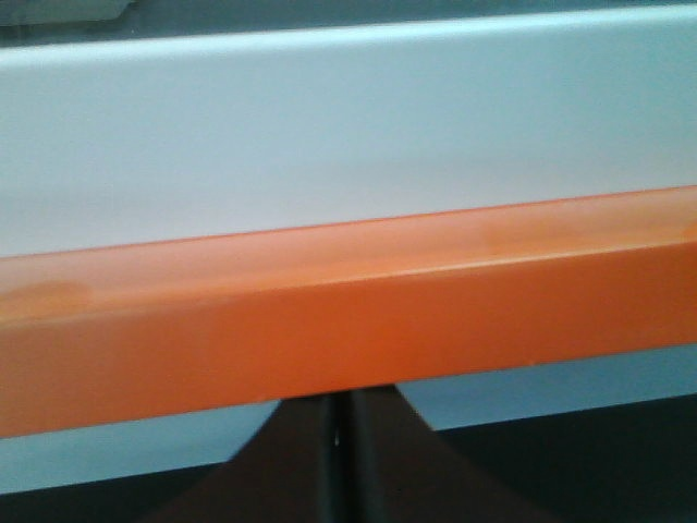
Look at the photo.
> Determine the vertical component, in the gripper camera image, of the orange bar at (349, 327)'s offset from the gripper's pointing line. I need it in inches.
1.1 inches up
